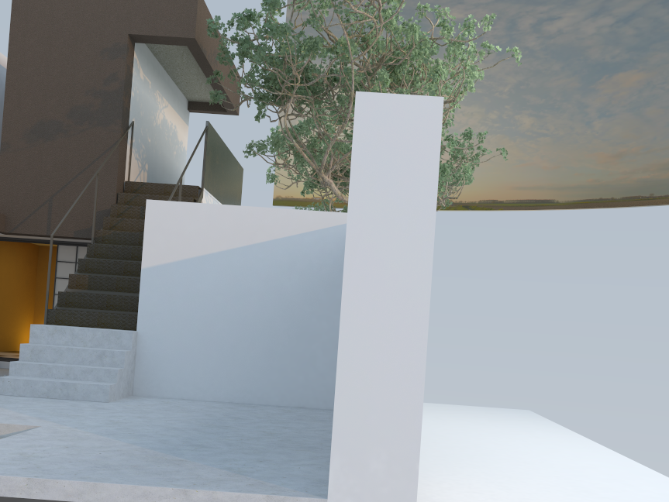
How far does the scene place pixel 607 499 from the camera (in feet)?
23.8

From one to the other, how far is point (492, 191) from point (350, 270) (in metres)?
17.7

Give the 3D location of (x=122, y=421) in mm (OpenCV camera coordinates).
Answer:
(-1823, 1466, 5804)

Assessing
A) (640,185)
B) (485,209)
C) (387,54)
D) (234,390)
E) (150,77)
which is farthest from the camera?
(485,209)

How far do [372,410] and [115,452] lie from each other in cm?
194

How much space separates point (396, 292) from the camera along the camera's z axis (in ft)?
12.3

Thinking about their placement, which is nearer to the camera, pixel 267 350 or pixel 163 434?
pixel 163 434

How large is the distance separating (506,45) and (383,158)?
62.0ft

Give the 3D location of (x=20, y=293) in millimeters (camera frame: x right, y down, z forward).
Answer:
(-5909, 820, 13009)

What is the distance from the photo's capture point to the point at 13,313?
12.8m

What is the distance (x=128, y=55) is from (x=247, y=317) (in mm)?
4965

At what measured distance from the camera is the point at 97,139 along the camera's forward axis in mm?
10289

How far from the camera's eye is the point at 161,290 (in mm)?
7846

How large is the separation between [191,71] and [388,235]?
9.44 metres

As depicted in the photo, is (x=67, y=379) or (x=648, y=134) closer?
(x=67, y=379)

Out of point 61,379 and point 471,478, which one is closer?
point 61,379

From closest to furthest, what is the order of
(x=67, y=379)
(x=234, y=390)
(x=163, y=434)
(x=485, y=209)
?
1. (x=163, y=434)
2. (x=67, y=379)
3. (x=234, y=390)
4. (x=485, y=209)

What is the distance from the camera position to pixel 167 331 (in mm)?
7790

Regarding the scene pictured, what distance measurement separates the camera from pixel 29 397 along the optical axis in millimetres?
6955

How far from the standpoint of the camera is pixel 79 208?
1018 cm

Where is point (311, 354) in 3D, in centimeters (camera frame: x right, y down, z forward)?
(-26, 117, 770)

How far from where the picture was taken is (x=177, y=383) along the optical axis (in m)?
7.72

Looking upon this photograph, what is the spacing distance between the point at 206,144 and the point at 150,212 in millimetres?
3016
